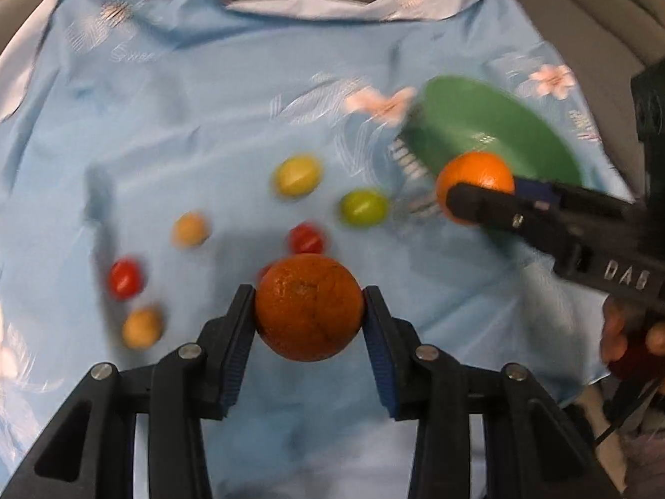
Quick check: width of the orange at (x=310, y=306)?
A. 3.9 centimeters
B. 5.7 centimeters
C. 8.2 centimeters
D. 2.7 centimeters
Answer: A.
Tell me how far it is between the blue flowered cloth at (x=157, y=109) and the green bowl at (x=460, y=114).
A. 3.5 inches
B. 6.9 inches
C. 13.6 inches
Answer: C.
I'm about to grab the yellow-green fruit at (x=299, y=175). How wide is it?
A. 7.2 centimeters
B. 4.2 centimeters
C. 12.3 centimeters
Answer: B.
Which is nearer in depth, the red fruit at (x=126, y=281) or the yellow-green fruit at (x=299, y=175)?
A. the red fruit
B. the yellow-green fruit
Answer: A.
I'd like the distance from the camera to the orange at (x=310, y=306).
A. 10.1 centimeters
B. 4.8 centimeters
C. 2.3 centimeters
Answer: A.
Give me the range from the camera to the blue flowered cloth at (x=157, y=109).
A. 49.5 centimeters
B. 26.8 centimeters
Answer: B.
